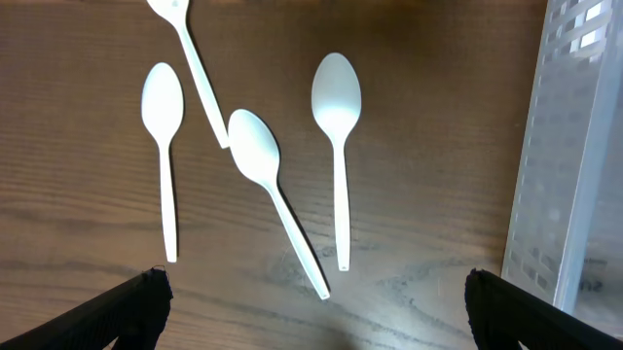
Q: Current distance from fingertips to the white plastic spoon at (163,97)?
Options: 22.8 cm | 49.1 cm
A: 22.8 cm
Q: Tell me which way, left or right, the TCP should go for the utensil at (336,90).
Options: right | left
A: right
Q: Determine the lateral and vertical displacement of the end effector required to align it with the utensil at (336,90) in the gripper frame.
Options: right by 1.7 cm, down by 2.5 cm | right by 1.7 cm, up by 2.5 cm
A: right by 1.7 cm, up by 2.5 cm
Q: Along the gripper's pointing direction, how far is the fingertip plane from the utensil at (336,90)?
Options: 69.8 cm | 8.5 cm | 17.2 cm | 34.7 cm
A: 17.2 cm
